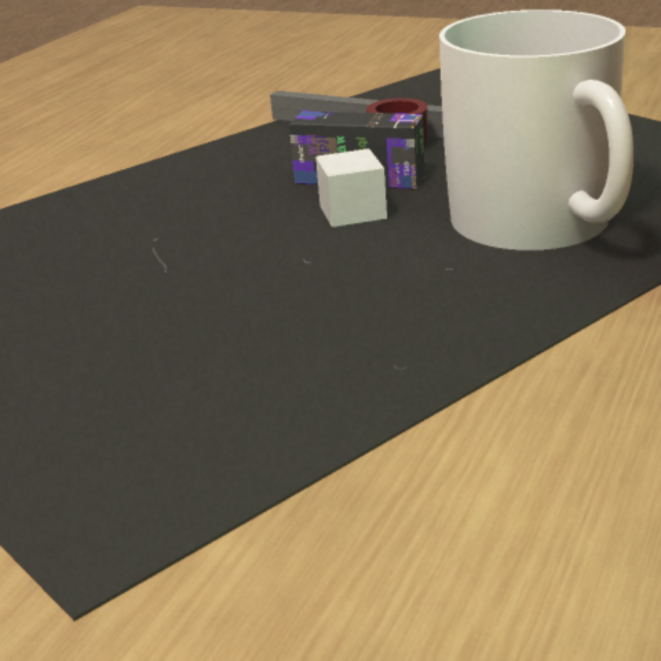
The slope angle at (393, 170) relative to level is 90 degrees.
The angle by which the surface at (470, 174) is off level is 87 degrees.
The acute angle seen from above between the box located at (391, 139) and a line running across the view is 17 degrees.
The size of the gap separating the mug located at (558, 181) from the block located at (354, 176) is 2.9 centimeters.
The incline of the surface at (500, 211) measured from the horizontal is 87 degrees.
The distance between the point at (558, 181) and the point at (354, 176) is 9.9 centimeters.
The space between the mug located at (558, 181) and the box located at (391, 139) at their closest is 2.8 centimeters.
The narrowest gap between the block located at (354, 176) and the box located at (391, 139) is 1.6 centimeters.
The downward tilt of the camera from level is 29 degrees.
